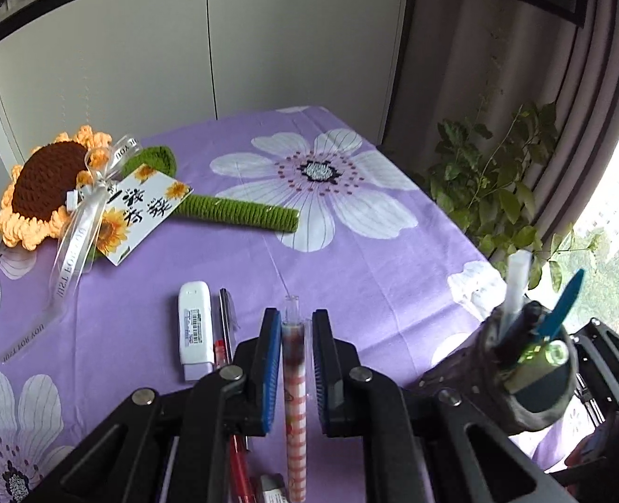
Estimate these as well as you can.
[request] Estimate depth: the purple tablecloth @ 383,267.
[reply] 25.6cm
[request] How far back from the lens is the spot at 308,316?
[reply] 21.9cm
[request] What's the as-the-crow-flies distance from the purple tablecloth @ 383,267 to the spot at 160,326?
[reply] 19.7cm
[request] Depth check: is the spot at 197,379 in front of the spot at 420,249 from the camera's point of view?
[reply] yes
